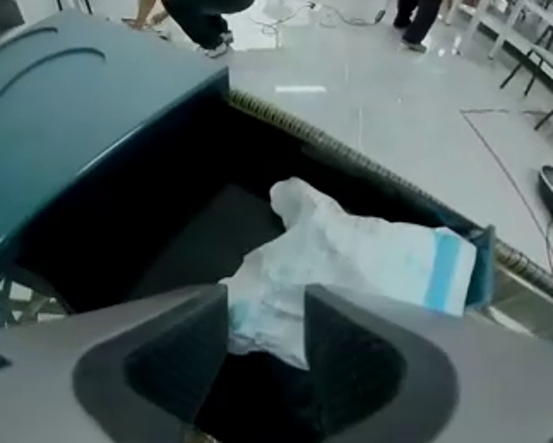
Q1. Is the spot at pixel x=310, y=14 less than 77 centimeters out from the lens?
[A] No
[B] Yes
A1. A

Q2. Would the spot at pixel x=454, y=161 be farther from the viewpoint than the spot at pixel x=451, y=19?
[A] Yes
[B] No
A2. B

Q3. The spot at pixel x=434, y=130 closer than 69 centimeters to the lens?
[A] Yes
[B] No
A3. B

